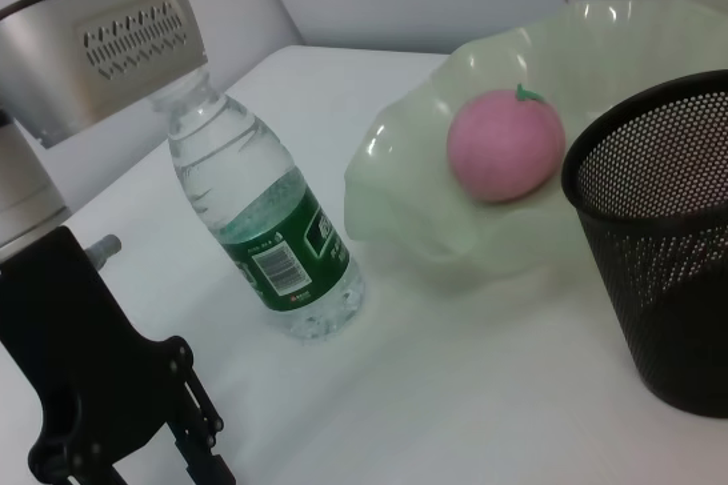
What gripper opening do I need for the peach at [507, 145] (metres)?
0.065 metres
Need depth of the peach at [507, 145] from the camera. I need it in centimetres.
44.2 centimetres
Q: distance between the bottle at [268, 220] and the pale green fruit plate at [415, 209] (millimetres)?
109 millimetres
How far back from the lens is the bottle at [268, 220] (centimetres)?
42.4 centimetres
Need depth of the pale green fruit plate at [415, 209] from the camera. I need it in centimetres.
49.0 centimetres
